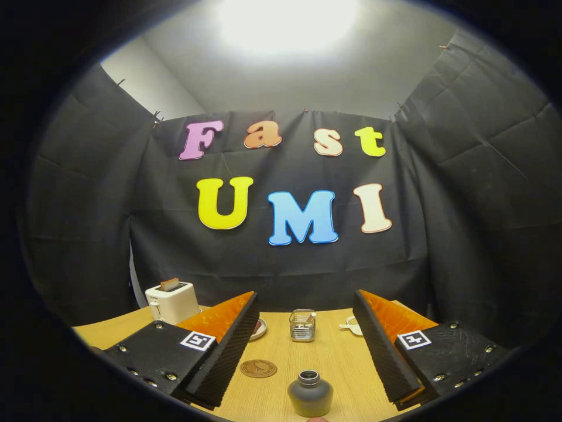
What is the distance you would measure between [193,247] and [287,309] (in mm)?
610

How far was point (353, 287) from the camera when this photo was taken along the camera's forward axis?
2.444 feet

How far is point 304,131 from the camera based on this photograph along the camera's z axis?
1039mm

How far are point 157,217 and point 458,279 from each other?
1.595 meters

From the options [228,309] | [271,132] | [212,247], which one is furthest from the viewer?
[271,132]

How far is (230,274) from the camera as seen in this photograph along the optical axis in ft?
2.904

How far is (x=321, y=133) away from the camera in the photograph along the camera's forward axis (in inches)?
40.01

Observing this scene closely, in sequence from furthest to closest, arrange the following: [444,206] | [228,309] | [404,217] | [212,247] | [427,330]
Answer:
[212,247]
[404,217]
[444,206]
[228,309]
[427,330]

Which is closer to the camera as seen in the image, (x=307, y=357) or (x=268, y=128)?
(x=307, y=357)

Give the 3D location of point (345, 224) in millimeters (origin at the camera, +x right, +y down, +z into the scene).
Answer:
(296, 72, 844)

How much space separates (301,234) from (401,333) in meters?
0.811

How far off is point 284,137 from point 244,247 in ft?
2.411

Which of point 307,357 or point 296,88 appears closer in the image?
point 307,357

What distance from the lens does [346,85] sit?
59.66 inches

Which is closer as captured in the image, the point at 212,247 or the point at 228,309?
the point at 228,309

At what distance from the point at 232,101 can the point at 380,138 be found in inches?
79.36

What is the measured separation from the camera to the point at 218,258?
916mm

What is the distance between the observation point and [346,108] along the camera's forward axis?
1.722 m

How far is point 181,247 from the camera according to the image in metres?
0.962

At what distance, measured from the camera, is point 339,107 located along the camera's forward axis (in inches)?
68.91

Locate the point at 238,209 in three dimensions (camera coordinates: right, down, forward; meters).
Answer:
(-0.219, -0.010, 0.968)

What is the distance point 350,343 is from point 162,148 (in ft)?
5.561

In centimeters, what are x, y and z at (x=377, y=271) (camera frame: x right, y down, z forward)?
(42.0, 30.7, 72.7)
